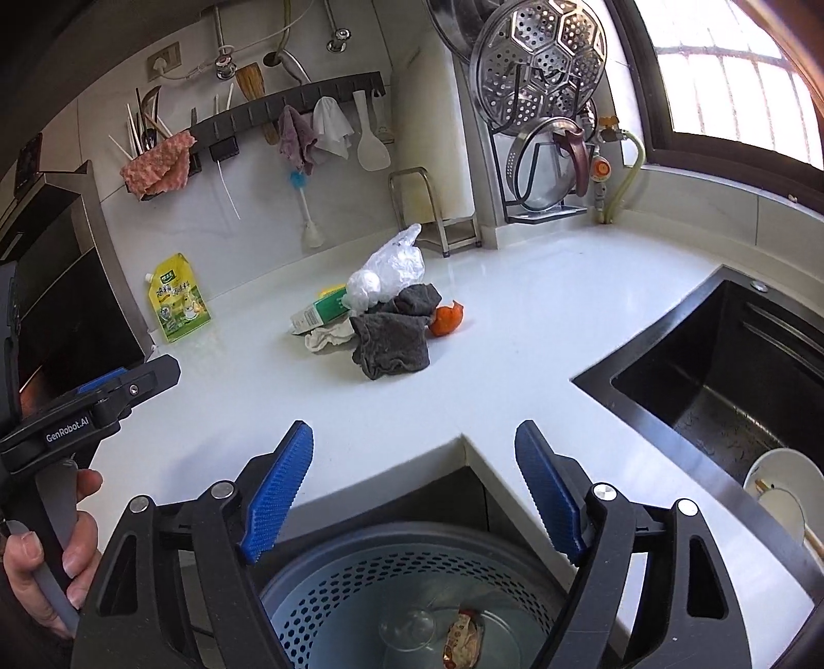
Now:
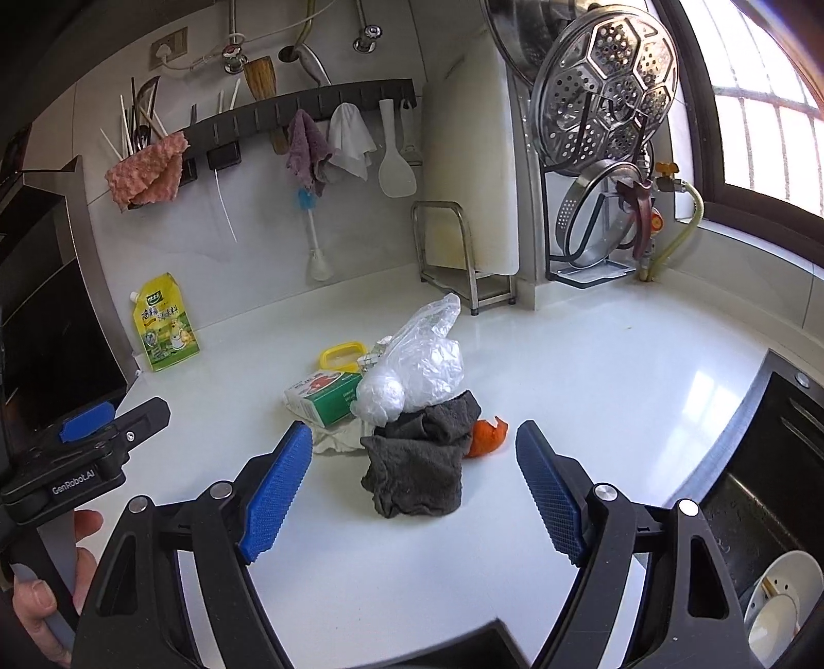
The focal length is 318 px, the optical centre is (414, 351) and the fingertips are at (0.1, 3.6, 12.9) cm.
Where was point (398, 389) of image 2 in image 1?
[375, 277]
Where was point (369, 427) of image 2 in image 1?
[357, 316]
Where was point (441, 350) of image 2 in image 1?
[405, 252]
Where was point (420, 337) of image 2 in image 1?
[390, 248]
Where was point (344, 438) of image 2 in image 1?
[338, 333]
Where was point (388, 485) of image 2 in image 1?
[370, 347]
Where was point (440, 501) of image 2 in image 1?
[410, 353]
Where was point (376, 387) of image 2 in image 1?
[358, 276]
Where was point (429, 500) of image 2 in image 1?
[402, 354]
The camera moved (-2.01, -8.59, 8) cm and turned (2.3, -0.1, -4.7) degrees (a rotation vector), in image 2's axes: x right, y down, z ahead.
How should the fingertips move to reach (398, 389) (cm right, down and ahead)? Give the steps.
In image 1: (375, 277)
Lens distortion: small
With the camera's turn undone = (375, 277) rotated by (-2.3, 0.1, 4.7) degrees = (382, 287)
Parallax in y = 287 - 389 = -102 px
Pixels from centre = 287 - 351 = -64 px
Depth = (focal length * move down - pixels from centre * move ahead) / parallax = (318 * (-8.59) - (-64) * 8) / (-102) = (-2731.62 - (-512)) / (-102) = -2219.62 / (-102) = 21.8 cm
Right of the camera = (x - centre x) * depth / focal length = (398 - 414) * 21.8 / 318 = -1.1 cm
Down from the camera = (y - centre y) * depth / focal length = (389 - 351) * 21.8 / 318 = 2.6 cm
Offset = (right, down, depth) - fingertips = (-1.1, 2.6, 21.8) - (0.1, 3.6, 12.9) = (-1.2, -1.0, 8.9) cm
Is that point where the fingertips would close? no
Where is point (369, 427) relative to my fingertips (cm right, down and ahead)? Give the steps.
In image 1: (357, 316)
Lens distortion: small
With the camera's turn undone = (357, 316) rotated by (-2.3, 0.1, 4.7) degrees = (360, 324)
Parallax in y = 324 - 427 = -103 px
Pixels from centre = 324 - 351 = -27 px
Depth = (focal length * move down - pixels from centre * move ahead) / parallax = (318 * (-8.59) - (-27) * 8) / (-103) = (-2731.62 - (-216)) / (-103) = -2515.62 / (-103) = 24.4 cm
Right of the camera: about -3.5 cm
Down from the camera: about 6.1 cm
Offset = (right, down, depth) - fingertips = (-3.5, 6.1, 24.4) - (0.1, 3.6, 12.9) = (-3.6, 2.5, 11.5) cm
Is that point where the fingertips would close? no
